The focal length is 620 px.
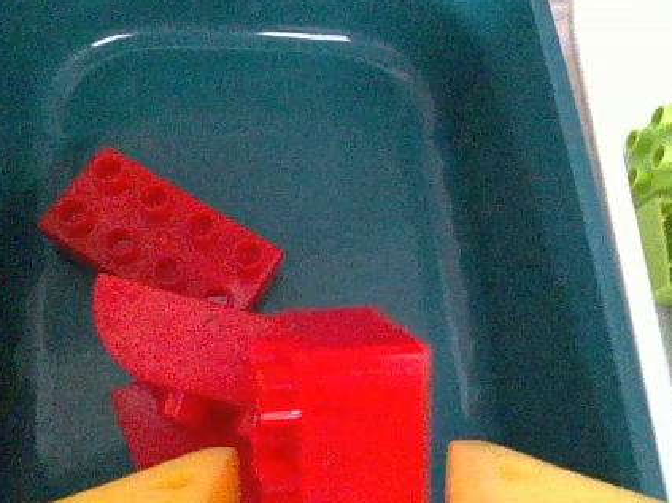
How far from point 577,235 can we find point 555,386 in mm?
40

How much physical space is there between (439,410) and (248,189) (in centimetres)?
9.5

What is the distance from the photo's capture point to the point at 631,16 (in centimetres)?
21.8

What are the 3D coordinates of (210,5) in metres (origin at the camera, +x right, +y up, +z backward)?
(-0.043, 0.085, -0.213)

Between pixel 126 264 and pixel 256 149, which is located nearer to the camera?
pixel 126 264

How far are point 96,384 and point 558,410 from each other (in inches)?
5.06

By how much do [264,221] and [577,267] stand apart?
0.100 metres

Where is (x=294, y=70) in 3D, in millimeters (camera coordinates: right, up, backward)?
(-15, 66, -226)

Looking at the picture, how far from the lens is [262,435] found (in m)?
0.089

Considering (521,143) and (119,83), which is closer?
(521,143)

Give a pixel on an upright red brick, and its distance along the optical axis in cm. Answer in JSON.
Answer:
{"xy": [343, 408], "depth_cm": 8.7}

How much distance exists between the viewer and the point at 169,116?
0.698 feet

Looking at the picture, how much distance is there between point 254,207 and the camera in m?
0.208

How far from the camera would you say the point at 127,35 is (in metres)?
0.214

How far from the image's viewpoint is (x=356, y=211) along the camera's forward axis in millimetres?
212

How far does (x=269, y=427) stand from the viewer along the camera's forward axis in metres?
0.089

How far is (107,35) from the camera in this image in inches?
8.30

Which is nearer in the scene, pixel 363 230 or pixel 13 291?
pixel 13 291
